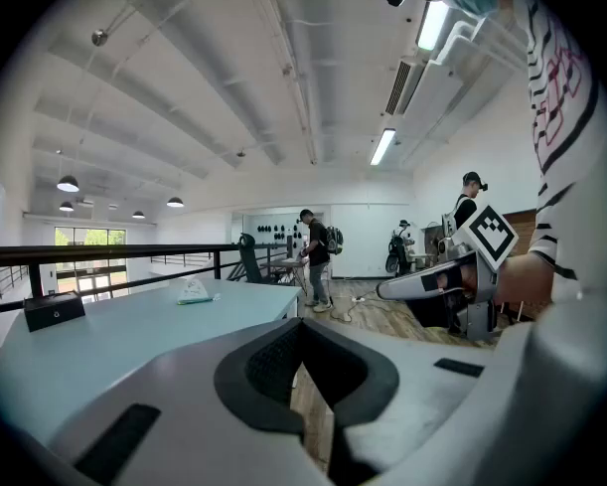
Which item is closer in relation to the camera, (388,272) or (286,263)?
(286,263)

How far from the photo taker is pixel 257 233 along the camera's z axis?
6.240 m

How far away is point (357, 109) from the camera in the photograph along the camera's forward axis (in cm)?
232.1

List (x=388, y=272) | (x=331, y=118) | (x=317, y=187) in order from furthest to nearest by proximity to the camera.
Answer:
(x=317, y=187), (x=388, y=272), (x=331, y=118)

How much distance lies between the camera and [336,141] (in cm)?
341.8

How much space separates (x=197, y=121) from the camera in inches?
99.15

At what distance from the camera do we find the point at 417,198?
3.711 metres

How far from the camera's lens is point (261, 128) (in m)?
3.049

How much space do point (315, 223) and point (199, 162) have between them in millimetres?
4620

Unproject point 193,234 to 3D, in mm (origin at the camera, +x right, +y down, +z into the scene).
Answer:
(-4349, -367, 5141)

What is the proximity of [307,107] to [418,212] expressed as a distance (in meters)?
3.913

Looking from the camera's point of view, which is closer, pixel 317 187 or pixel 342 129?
pixel 342 129

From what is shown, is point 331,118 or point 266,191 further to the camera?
point 266,191

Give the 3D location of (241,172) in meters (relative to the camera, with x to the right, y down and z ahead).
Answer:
(-2.175, -2.516, 4.835)

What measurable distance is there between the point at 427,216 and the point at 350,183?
234.9 centimetres

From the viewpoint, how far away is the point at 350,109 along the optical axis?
7.715ft

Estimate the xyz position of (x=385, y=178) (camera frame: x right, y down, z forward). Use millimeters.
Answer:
(2501, -1965, 4052)

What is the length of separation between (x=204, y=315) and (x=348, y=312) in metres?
2.182

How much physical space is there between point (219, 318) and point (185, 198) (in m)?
6.879

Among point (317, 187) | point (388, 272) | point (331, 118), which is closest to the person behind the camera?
point (331, 118)

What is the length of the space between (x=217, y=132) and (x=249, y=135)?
86.7 centimetres

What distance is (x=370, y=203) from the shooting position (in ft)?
13.591

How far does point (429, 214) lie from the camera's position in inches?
124.73
